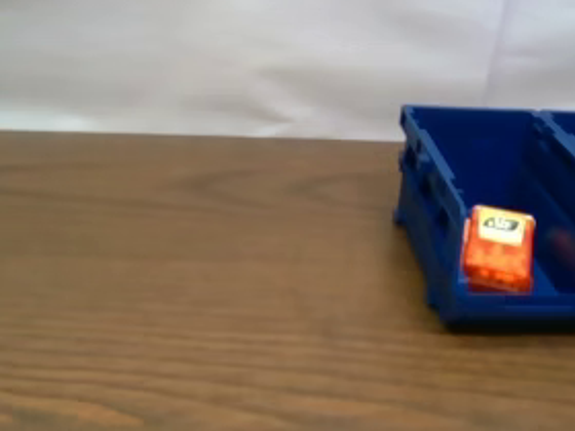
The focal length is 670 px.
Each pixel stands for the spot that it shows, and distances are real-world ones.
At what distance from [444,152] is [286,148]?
0.163 metres

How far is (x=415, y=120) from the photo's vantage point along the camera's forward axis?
0.460m

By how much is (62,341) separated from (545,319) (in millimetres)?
273

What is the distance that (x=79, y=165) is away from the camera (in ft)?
1.818

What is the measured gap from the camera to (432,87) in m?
0.603

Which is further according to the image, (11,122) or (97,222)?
(11,122)

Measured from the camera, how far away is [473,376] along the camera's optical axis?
0.361 m

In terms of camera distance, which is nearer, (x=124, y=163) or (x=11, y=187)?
(x=11, y=187)

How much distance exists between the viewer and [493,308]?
14.56 inches

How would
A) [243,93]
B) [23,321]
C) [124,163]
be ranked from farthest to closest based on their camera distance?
[243,93]
[124,163]
[23,321]

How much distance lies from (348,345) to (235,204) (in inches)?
6.90

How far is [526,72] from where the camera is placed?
59.8 centimetres

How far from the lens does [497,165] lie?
49.8cm

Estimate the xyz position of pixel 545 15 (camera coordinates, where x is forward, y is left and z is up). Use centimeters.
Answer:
(57.4, -21.5, 16.7)

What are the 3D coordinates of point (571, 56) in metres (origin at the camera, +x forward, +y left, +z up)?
(0.594, -0.247, 0.138)

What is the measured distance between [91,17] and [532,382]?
44.7cm

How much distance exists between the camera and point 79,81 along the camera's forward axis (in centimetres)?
59.4

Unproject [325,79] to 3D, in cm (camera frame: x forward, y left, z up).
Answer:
(59.7, -3.3, 12.0)

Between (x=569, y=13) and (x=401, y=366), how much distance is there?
1.214 ft

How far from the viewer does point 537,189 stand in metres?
0.463

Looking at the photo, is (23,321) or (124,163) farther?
(124,163)

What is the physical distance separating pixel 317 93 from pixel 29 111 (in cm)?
26.3

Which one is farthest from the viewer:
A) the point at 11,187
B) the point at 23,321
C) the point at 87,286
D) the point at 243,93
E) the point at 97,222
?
the point at 243,93
